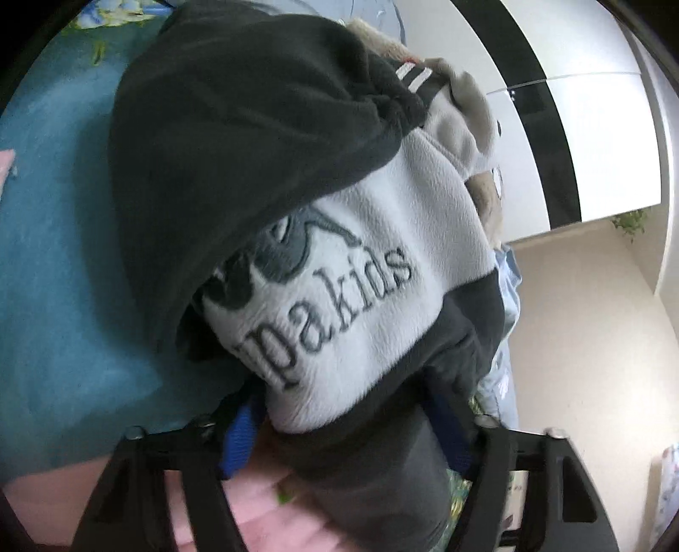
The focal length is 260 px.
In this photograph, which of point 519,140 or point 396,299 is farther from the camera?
point 519,140

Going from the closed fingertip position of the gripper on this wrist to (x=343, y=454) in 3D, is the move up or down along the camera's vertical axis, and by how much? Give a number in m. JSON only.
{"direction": "down", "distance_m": 0.030}

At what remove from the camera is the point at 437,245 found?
0.111 metres

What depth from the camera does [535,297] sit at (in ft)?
7.565

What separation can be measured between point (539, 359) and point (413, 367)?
2608 millimetres

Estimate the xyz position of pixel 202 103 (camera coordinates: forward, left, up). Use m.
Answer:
(0.068, 0.055, 0.076)

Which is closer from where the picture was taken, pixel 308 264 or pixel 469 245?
pixel 308 264

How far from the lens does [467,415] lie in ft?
0.230

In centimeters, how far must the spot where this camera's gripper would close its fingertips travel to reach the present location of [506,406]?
85.5

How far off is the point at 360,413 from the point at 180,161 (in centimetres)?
10.9

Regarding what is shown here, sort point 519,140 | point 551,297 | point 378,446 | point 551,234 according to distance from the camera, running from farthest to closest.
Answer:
1. point 551,234
2. point 551,297
3. point 519,140
4. point 378,446

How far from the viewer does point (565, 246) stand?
2.354 m

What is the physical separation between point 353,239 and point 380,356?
0.042m

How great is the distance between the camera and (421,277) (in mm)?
102

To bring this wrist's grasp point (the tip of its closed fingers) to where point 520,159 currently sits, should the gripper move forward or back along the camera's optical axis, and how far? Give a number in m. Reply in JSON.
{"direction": "forward", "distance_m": 1.029}

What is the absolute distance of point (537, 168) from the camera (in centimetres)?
115.0

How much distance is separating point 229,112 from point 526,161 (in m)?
1.772

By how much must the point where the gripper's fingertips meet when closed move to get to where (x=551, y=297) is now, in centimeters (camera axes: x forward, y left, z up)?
(203.0, -223.8, 4.6)

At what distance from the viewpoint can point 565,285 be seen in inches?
83.05

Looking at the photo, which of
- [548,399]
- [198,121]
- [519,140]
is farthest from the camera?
[548,399]

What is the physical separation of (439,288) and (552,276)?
10.574ft

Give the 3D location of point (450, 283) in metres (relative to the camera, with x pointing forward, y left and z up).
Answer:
(0.113, -0.049, 0.007)

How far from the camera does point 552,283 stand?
7.347 feet

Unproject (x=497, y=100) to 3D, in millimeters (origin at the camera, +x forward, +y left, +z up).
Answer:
(953, -865, 1119)

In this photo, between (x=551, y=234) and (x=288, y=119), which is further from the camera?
(x=551, y=234)

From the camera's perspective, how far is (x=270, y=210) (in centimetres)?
7.9

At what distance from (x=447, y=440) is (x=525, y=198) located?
6.108ft
